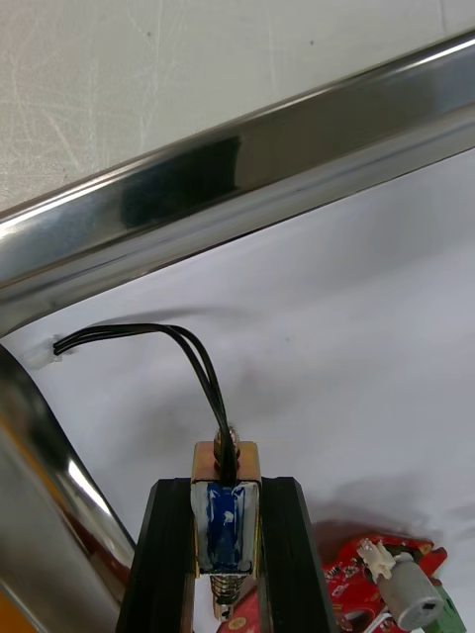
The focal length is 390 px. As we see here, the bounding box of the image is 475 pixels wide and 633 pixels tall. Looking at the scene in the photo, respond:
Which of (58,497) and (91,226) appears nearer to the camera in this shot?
(91,226)

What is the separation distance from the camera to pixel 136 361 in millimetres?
108

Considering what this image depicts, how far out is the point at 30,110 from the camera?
88mm

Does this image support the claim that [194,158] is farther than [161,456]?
No

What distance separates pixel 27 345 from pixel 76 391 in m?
0.018

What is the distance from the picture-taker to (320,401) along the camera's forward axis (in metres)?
0.119

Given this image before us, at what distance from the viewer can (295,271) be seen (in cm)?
10.5

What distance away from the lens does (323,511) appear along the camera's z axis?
5.26 inches

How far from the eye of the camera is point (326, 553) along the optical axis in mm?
140

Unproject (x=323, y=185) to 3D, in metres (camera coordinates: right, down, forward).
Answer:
(0.021, -0.028, 0.088)

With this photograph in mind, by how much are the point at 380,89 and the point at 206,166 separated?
0.107 feet

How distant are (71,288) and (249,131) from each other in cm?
5.5

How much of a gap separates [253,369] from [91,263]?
56 millimetres

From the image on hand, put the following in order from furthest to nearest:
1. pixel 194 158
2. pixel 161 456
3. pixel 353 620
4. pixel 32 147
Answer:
pixel 353 620
pixel 161 456
pixel 32 147
pixel 194 158

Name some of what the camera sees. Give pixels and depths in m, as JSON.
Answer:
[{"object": "red circuit board", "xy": [348, 590], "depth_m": 0.133}, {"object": "metal tray", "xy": [246, 188], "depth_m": 0.070}]

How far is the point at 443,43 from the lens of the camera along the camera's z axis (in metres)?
0.066

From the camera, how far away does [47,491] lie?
0.107m

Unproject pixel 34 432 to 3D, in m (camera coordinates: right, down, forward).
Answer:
(-0.053, 0.035, 0.106)
